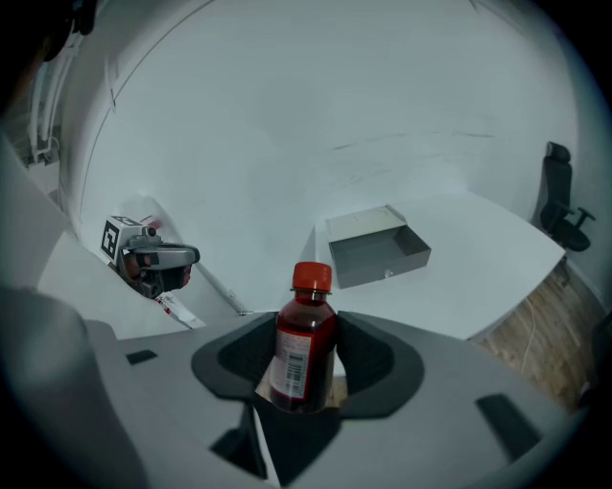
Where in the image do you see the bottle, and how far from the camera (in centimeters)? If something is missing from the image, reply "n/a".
(303, 348), 8.1 cm

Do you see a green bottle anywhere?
no

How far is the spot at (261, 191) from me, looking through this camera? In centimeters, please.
60.7

